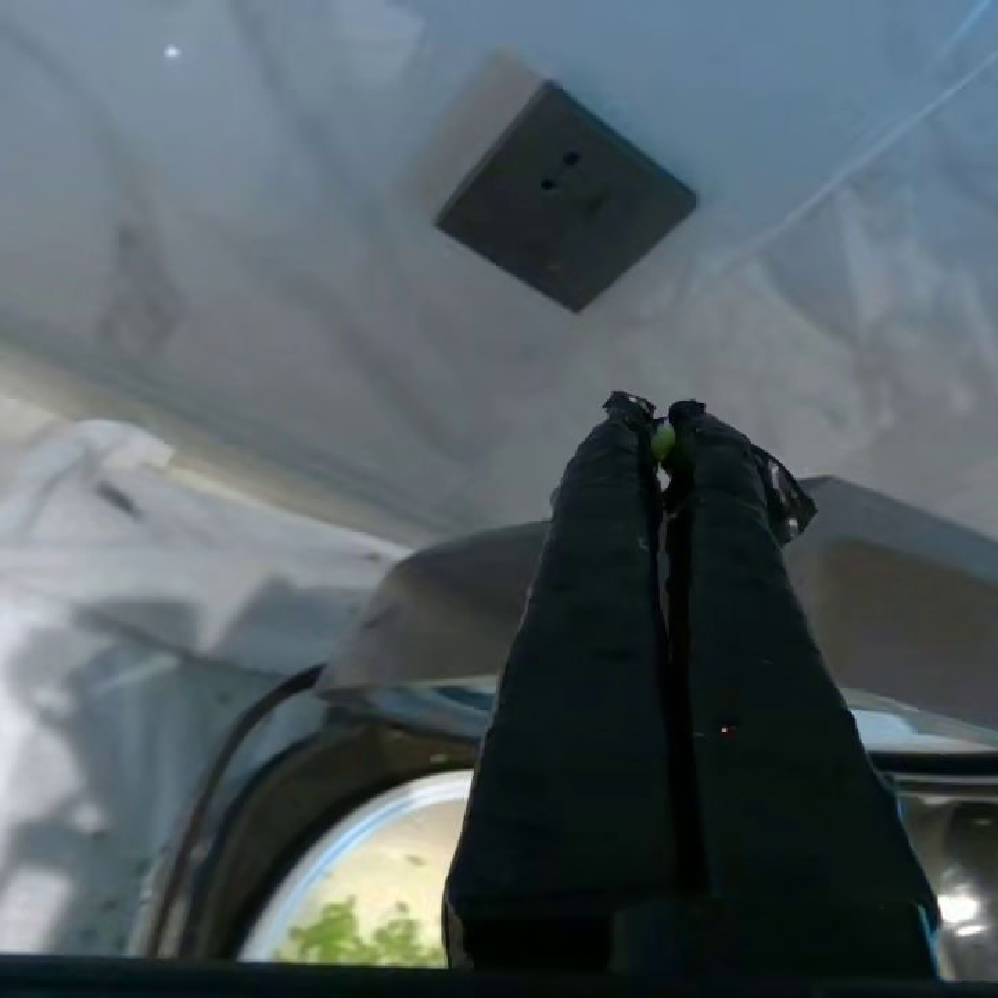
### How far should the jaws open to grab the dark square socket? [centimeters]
9.1

